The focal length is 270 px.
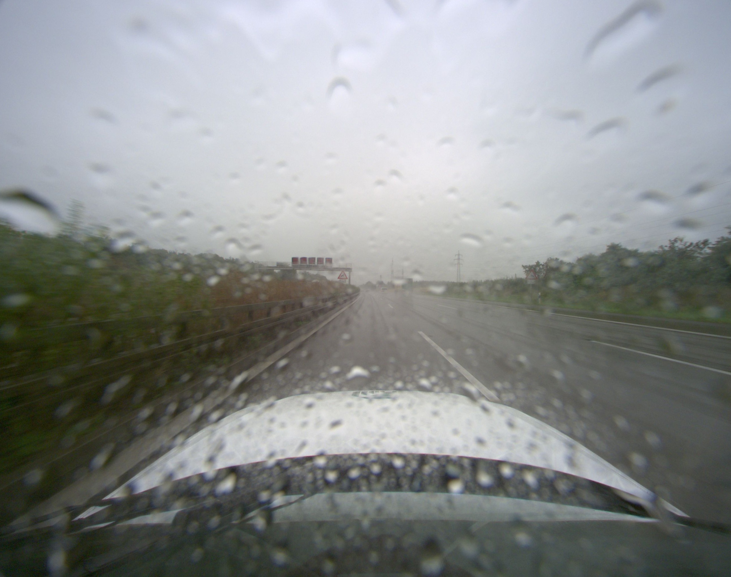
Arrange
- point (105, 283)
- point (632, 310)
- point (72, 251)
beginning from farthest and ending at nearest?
point (632, 310)
point (105, 283)
point (72, 251)

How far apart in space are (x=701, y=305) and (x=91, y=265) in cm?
2315

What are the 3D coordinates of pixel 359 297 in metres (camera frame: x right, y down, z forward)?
(-1.22, 1.19, 30.84)

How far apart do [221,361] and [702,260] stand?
24670mm

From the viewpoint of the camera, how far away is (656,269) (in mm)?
18766

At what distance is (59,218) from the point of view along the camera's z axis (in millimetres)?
2679

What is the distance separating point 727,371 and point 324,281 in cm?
2823

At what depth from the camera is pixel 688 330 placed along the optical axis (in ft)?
29.1

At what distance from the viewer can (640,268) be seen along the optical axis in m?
20.2

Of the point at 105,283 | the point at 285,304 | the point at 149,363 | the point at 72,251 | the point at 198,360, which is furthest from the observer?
the point at 285,304

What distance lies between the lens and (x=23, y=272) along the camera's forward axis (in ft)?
8.54

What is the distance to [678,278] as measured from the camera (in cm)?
1662

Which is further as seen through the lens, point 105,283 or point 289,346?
point 289,346

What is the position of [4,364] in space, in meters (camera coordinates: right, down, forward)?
(-3.11, 0.65, 2.33)

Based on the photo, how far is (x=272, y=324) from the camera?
31.3 feet

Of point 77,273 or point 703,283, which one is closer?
point 77,273

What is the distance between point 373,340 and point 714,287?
65.0 ft

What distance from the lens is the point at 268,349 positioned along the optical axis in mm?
6852

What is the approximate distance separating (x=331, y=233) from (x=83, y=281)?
27.8 m

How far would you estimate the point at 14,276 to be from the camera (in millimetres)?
2557

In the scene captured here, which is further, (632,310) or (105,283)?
(632,310)

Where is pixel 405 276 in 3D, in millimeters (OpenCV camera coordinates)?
(7974, -2313, 62324)

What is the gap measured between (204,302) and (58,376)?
91.0 inches
